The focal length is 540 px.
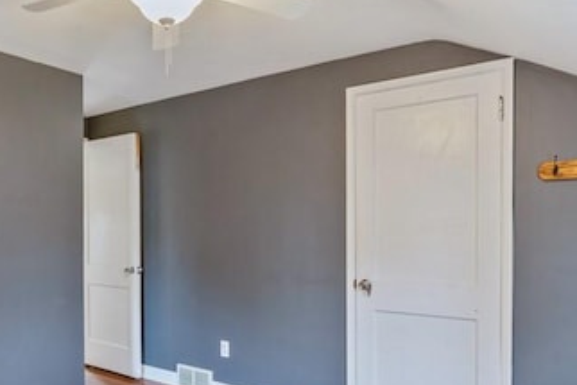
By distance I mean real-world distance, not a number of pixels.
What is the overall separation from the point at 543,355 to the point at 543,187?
83 cm

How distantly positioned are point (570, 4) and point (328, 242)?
1858 mm

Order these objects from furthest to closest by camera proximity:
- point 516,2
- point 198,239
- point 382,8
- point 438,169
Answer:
point 198,239
point 438,169
point 382,8
point 516,2

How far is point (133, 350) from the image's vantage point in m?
4.19

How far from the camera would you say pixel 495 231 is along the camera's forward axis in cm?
301

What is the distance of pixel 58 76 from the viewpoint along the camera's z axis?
11.0ft

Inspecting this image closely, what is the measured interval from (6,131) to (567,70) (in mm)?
2937

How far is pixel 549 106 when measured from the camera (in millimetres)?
2943

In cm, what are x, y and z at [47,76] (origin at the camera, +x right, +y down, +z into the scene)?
(-153, -74, 329)

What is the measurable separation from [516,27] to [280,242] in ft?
6.03

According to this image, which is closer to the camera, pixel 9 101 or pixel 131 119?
pixel 9 101

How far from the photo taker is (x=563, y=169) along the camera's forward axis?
287 cm

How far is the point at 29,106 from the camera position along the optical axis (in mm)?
3165

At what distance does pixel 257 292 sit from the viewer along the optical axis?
376 centimetres

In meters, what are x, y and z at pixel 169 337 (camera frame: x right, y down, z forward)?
(-0.96, 1.16, 4.15)

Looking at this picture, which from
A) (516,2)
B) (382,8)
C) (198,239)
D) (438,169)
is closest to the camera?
(516,2)

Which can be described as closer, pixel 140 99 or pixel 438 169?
pixel 438 169

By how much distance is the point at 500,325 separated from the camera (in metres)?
2.96

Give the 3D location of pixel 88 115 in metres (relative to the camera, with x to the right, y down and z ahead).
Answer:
(-1.80, -0.69, 4.71)

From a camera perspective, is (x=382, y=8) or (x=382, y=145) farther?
(x=382, y=145)

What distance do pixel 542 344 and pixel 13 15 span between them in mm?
3056

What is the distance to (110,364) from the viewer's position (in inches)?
171

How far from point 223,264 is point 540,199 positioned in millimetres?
2016
